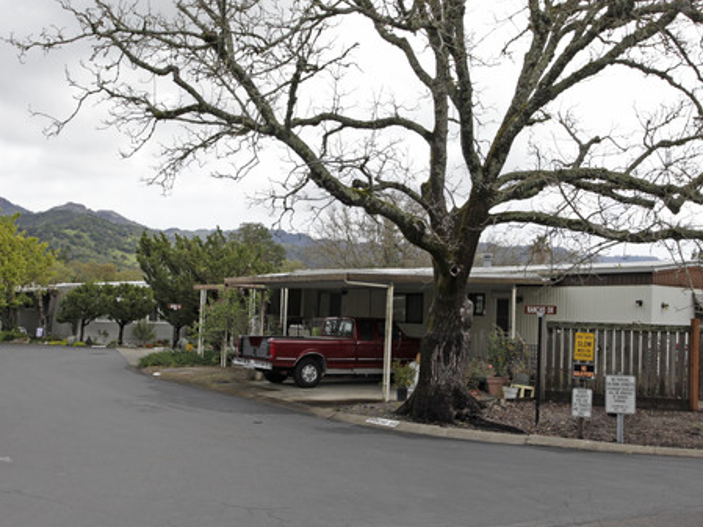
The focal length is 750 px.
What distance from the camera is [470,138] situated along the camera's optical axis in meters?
12.4

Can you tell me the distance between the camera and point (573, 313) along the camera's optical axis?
1903 centimetres

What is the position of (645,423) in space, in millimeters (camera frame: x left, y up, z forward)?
(-5198, -2823, 13460)

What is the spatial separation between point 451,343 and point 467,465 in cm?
410

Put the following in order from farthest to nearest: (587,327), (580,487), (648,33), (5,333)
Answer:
(5,333) > (587,327) > (648,33) > (580,487)

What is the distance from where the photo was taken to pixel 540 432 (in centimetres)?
1250

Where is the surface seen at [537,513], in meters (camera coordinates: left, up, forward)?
(-1.74, -2.35, 7.10)

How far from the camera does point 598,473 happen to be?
9.36 metres

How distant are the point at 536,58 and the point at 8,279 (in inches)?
1377

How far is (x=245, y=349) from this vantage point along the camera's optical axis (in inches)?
760

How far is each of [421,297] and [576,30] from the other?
11653 millimetres

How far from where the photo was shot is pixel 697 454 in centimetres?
1117

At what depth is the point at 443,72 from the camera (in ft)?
44.2

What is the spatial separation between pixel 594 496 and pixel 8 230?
39859mm

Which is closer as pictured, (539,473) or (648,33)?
(539,473)

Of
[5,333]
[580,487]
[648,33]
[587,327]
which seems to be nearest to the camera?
[580,487]

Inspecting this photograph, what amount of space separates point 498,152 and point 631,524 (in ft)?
24.7

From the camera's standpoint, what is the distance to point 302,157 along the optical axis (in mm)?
12334

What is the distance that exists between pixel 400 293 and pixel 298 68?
11.9 meters

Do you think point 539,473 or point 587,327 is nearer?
point 539,473

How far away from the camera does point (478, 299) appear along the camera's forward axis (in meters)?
21.2

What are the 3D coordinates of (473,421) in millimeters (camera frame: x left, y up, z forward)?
(-2103, -2727, 13045)
